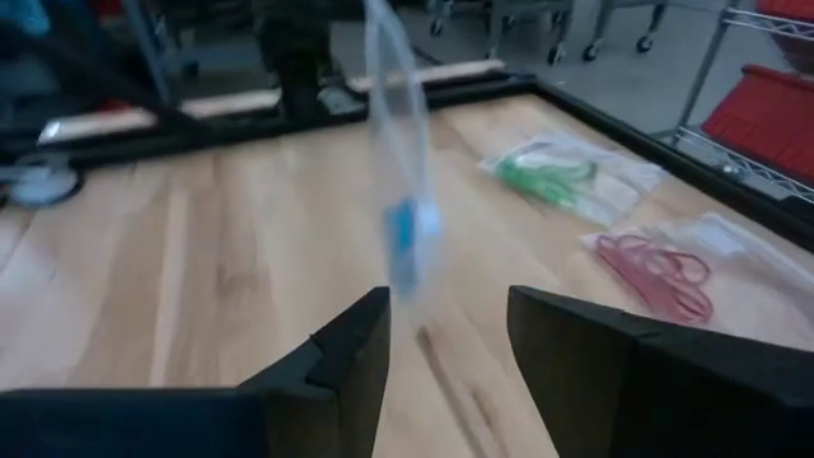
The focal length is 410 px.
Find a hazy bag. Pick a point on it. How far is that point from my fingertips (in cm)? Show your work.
Where the fingertips would meet: pixel (448, 302), depth ≈ 10.9 cm
Hazy bag: pixel (583, 178), depth ≈ 46.4 cm
Forward = object depth - fingertip depth = 46.4 - 10.9 = 35.5 cm
Right of the fingertips ≈ 18.6 cm
Down from the fingertips ≈ -7.9 cm
Total distance = sqrt(forward^2 + right^2 + down^2) = sqrt(35.5^2 + 18.6^2 + (-7.9)^2) = 40.8 cm
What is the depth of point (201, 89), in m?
2.876
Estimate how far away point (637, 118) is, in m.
2.355
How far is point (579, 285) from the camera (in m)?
0.337
